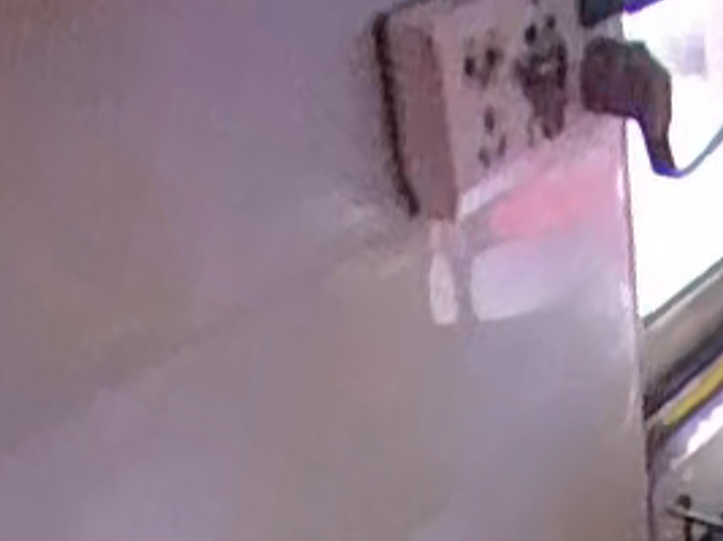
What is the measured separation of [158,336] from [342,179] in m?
0.161

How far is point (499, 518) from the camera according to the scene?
2.819ft

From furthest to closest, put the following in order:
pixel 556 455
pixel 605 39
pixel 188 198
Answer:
pixel 556 455 > pixel 188 198 > pixel 605 39

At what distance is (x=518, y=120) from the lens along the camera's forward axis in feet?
2.159

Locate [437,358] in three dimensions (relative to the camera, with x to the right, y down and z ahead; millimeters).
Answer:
(40, 46, 826)

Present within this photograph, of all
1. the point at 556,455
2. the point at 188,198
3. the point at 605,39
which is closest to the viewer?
the point at 605,39

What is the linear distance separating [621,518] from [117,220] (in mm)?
324

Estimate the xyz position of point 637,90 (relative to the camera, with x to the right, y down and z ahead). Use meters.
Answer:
(0.123, -0.080, 0.695)

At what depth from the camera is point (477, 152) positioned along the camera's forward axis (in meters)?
0.649

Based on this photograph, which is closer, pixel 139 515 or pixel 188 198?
pixel 188 198

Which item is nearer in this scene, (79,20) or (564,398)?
(79,20)

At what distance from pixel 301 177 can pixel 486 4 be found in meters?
0.151

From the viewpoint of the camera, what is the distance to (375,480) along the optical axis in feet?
2.795

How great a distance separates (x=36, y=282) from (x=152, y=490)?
0.133 metres

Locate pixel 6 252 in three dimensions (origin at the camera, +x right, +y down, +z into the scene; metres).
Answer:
(-0.181, -0.009, 0.830)

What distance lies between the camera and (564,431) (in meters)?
0.862

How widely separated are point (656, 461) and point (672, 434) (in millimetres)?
18

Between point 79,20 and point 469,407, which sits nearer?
point 79,20

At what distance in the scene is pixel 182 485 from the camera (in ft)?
2.869

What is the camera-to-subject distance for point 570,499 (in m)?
0.871

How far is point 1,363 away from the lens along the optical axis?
2.851 feet

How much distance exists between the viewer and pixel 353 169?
72.2cm

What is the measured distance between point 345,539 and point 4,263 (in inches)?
9.19
